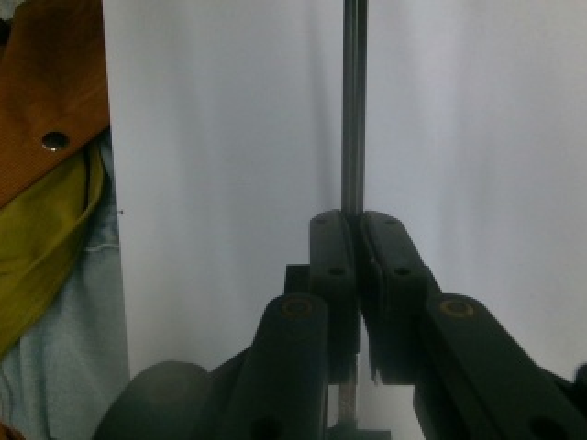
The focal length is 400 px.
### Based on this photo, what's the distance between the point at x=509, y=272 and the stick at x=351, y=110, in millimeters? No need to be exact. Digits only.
112

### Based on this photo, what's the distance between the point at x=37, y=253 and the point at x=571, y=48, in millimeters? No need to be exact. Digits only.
291

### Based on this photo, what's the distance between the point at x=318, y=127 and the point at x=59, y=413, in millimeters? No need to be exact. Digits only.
248

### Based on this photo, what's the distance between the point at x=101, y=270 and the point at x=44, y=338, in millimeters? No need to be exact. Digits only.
51

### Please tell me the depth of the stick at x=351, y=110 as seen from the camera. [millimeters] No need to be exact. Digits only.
87

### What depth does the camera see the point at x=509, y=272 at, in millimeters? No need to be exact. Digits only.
156

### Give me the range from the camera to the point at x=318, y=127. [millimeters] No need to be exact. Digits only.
171

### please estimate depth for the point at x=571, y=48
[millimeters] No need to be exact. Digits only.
150

